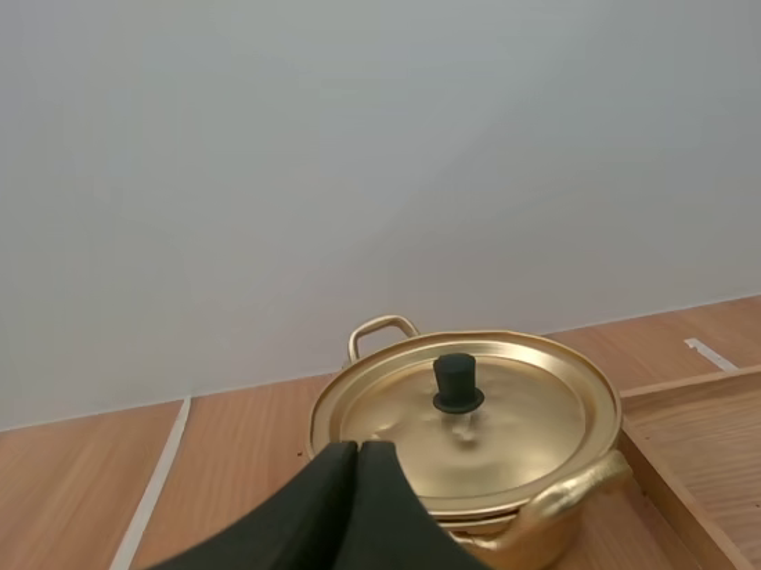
* **true width of the small black knob:** 2.0 cm
* **line length the small black knob seen at column 457, row 383 to the lid seen at column 519, row 400:** 3.7 cm
* **the small black knob measured length:** 3.2 cm
